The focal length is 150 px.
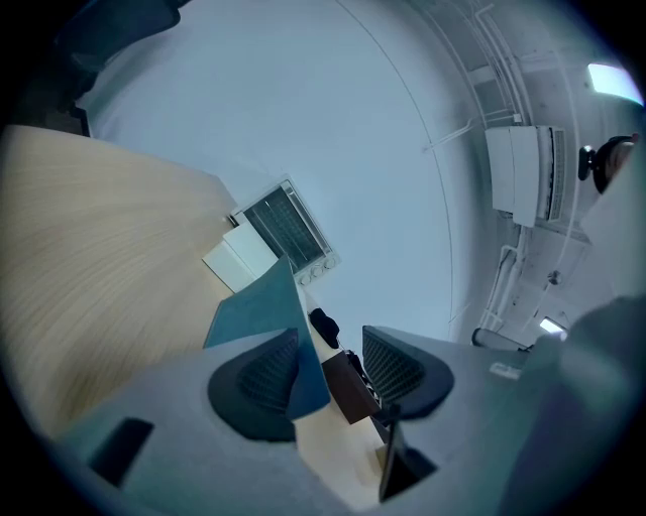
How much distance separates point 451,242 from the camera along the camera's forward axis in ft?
4.27

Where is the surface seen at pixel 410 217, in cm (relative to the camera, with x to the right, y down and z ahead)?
(61.6, -28.3, 102.1)

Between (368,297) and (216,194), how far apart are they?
1172mm

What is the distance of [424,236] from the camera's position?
113.4cm

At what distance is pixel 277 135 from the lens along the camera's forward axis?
61.6 centimetres

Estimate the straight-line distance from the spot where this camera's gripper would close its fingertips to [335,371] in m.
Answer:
0.37

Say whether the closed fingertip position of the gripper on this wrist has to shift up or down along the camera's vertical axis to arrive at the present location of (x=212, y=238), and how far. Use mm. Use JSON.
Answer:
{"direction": "up", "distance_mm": 94}

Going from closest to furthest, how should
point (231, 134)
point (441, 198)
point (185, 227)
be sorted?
point (185, 227), point (231, 134), point (441, 198)

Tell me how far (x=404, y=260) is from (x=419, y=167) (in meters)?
0.72

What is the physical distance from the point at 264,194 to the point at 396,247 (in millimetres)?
952

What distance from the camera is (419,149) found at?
33.75 inches

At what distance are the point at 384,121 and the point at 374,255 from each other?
0.89 m

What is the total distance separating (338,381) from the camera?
34.6 centimetres

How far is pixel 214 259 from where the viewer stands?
248 mm

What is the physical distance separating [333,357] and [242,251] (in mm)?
376

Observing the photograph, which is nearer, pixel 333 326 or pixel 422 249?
pixel 333 326

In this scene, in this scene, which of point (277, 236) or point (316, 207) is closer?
point (277, 236)

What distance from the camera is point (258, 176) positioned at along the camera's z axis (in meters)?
0.66

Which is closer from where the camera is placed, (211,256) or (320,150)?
(211,256)

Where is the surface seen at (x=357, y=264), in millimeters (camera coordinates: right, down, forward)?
(213, 62, 1020)

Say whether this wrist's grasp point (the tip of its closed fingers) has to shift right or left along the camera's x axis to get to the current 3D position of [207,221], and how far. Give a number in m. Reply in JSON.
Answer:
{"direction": "left", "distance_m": 0.313}

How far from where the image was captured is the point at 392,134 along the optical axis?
2.522ft

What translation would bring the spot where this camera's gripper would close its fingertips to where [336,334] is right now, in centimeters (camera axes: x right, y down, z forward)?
(4.3, 34.3, 60.4)

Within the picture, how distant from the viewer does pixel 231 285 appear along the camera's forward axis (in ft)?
0.90

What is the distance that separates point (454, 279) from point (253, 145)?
7.705 ft

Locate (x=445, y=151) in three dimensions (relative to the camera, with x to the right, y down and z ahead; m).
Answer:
(0.989, -0.866, 0.924)

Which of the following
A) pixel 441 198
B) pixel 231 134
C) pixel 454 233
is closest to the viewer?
pixel 231 134
